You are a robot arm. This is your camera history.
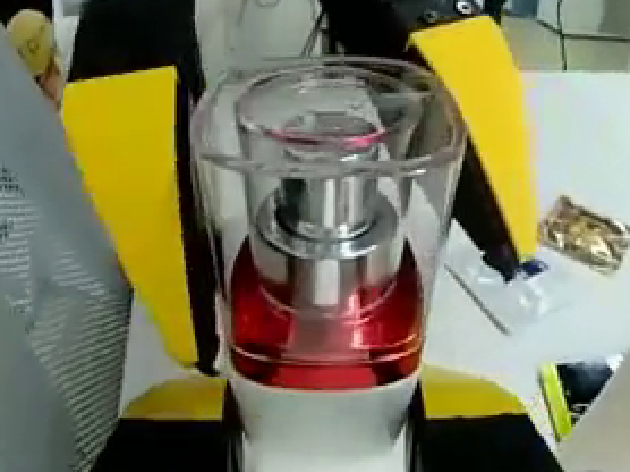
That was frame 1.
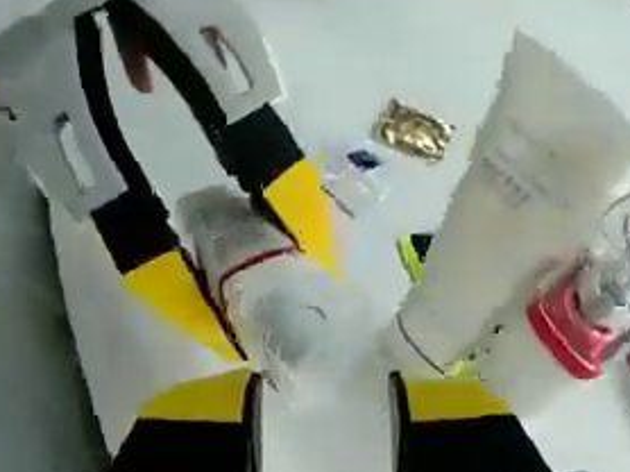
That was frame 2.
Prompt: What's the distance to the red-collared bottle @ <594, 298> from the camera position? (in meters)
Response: Approx. 0.131 meters

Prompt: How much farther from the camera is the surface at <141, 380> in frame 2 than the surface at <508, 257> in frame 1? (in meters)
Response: 0.155 meters

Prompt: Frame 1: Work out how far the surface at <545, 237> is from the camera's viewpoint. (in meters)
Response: Approx. 0.291 meters

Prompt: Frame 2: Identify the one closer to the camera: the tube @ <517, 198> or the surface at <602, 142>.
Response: The surface at <602, 142>

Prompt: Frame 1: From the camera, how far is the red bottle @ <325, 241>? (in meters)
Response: Approx. 0.067 meters

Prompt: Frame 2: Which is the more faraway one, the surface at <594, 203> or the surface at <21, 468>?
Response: The surface at <21, 468>

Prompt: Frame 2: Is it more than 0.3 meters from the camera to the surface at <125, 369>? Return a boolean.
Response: False

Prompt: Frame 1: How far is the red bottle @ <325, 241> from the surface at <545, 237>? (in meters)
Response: Approx. 0.269 meters

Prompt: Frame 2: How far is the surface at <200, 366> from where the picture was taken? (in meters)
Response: Approx. 0.246 meters

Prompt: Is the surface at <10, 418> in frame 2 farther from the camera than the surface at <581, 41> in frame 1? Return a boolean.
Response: False

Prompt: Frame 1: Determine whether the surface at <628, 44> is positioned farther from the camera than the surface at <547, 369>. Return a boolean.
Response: True

